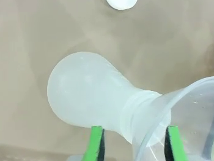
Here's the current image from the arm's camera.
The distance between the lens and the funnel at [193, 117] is 17 cm.
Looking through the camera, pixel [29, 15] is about 28 cm away.
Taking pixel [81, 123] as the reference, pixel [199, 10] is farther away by 10 cm.
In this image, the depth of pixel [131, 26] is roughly 35 cm.
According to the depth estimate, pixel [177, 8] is 39 cm from the camera.
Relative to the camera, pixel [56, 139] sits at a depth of 32 cm.
